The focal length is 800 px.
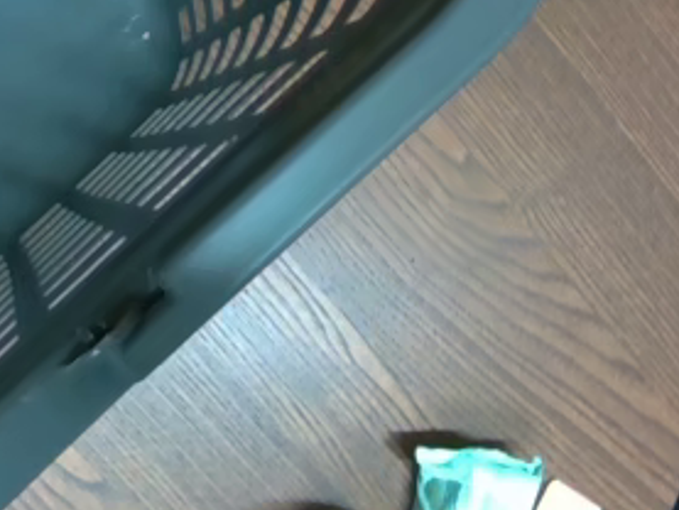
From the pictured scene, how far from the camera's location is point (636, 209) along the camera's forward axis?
0.542 metres

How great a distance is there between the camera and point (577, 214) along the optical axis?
0.526 metres

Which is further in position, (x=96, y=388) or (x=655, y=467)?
(x=655, y=467)

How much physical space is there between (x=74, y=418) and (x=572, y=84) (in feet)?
1.434

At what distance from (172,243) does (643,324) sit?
447 millimetres

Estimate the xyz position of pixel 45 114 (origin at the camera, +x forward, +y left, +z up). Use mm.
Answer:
(379, 147, 71)

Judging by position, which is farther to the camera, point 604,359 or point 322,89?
point 604,359

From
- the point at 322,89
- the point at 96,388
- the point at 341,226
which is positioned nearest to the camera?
the point at 96,388

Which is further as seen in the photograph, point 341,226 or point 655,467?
point 655,467

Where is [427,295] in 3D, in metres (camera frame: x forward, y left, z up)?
(0.490, -0.049, -0.024)

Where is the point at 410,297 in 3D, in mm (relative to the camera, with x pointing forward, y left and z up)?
(486, -39, -25)

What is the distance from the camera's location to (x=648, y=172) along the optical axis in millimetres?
544

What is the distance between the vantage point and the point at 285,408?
46.0 cm

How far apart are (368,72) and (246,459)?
325 mm

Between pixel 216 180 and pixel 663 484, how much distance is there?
18.76 inches

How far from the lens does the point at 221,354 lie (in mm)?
445

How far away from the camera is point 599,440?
0.539 m

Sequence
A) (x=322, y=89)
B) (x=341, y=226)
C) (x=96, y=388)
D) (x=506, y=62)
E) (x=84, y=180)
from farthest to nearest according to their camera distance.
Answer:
(x=506, y=62) > (x=341, y=226) > (x=84, y=180) > (x=322, y=89) > (x=96, y=388)

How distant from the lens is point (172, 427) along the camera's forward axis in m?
0.437

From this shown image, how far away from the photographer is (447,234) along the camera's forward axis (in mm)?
494

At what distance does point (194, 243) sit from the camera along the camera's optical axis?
0.525ft

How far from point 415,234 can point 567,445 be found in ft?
0.549

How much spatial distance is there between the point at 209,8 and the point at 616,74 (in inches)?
11.33
